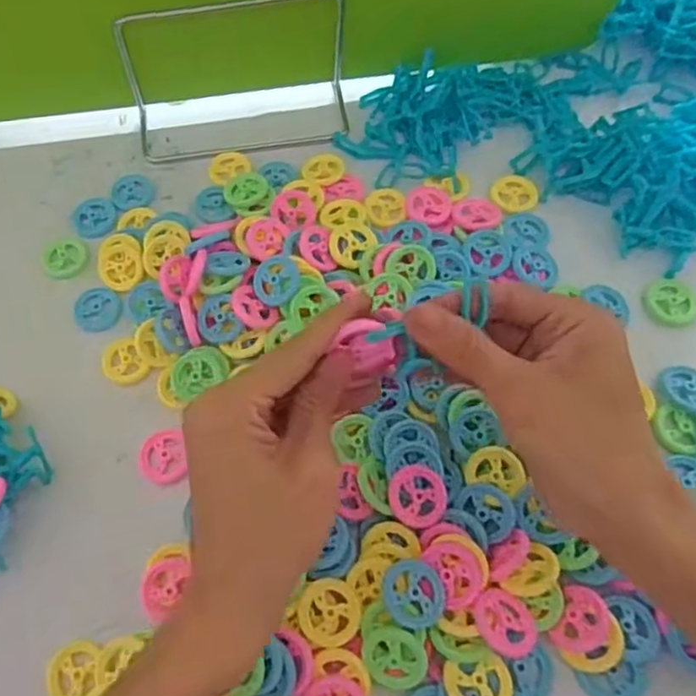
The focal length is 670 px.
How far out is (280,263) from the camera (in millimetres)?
393

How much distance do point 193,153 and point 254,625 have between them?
0.328 m

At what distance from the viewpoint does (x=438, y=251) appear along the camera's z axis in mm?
422

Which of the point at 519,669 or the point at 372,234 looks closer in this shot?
the point at 519,669

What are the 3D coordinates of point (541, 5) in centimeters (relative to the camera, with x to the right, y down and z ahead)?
(13.0, -23.4, 46.1)

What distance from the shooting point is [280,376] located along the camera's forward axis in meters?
0.267

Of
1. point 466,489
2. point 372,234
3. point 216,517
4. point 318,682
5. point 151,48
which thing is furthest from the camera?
point 151,48

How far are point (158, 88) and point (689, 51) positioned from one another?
1.251 feet

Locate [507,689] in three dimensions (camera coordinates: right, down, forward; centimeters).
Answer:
(7.0, 15.3, 32.7)

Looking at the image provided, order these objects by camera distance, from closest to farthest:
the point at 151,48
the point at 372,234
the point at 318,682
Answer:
the point at 318,682 → the point at 372,234 → the point at 151,48

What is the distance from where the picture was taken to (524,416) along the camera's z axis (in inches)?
10.88

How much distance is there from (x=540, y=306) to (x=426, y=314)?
5.2 cm

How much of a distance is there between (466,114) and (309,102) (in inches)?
4.44

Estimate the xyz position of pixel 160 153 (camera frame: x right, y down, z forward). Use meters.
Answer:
(-0.135, -0.140, 0.461)

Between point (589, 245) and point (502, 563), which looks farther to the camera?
point (589, 245)

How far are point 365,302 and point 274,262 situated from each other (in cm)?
11.9

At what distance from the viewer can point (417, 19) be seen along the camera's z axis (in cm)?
49.2

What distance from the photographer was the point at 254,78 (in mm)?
507

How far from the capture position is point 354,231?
0.416 m

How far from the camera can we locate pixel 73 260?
0.419 meters

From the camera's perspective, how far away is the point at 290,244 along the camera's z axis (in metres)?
0.408

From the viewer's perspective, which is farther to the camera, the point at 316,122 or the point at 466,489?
the point at 316,122

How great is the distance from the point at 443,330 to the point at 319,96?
277 millimetres
